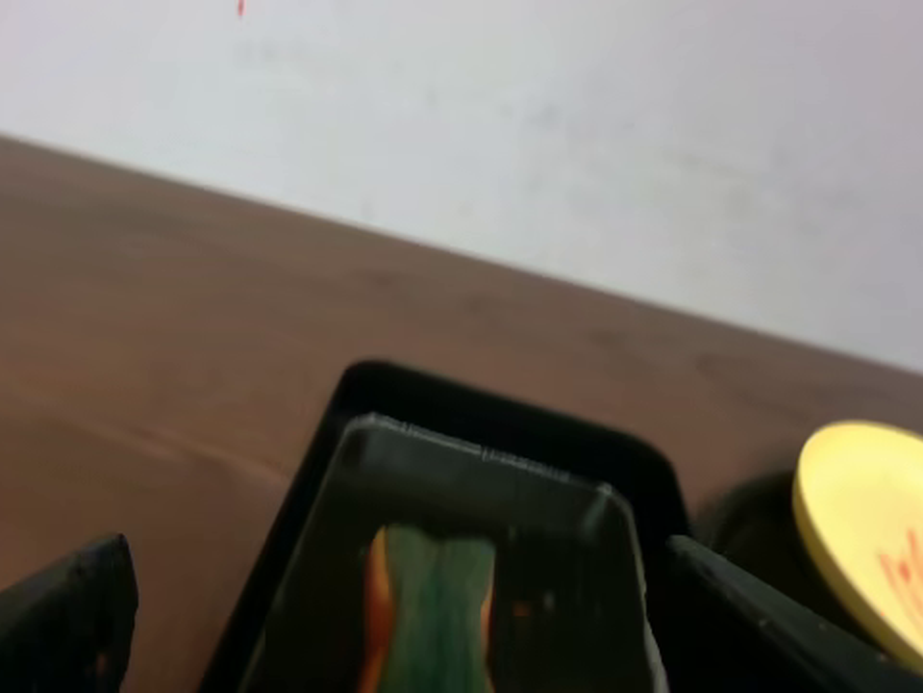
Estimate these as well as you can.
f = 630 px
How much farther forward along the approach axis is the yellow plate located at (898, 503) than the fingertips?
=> ~0.229 m
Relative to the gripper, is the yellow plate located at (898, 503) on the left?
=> No
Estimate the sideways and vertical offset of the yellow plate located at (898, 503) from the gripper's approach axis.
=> 0.311 m to the right, 0.180 m down
